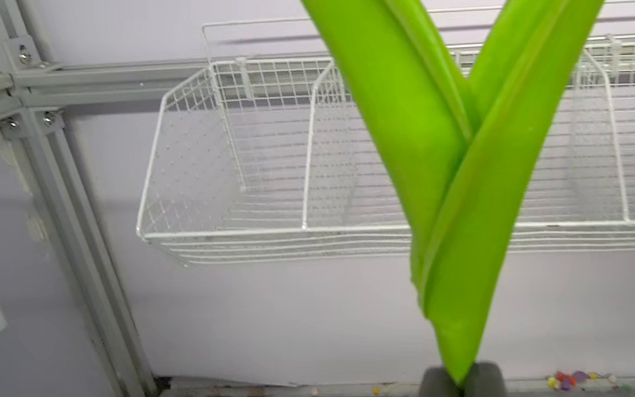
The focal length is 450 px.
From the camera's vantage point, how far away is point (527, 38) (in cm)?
6.7

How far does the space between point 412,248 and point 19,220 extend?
0.575 m

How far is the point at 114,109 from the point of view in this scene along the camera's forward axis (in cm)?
56.1

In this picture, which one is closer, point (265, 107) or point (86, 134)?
point (265, 107)

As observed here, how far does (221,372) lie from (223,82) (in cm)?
39.0

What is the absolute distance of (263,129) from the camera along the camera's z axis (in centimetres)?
51.7

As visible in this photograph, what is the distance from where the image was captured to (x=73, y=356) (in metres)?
0.636

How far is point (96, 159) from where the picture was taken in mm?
598

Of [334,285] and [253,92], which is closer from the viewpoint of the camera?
[253,92]

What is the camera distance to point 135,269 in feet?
2.139

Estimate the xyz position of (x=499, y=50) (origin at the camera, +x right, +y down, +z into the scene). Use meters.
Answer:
(0.032, -0.024, 0.072)

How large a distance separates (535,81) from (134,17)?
0.511 meters

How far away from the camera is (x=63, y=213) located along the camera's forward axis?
0.598 meters

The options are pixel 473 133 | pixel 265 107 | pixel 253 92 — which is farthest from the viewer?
pixel 265 107

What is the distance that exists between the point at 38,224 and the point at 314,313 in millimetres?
309

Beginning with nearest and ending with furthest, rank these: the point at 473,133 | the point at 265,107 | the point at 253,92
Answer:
1. the point at 473,133
2. the point at 253,92
3. the point at 265,107

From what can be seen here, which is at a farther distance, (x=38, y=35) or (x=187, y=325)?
(x=187, y=325)

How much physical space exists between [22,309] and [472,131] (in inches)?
23.80

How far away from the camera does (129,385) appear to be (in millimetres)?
690

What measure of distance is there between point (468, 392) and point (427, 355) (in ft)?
1.758

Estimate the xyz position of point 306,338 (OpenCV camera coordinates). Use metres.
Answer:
(-0.006, 0.164, 0.625)

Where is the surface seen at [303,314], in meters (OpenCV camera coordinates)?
(-0.009, 0.133, 0.610)

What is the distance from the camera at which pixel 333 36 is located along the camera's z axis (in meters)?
0.077
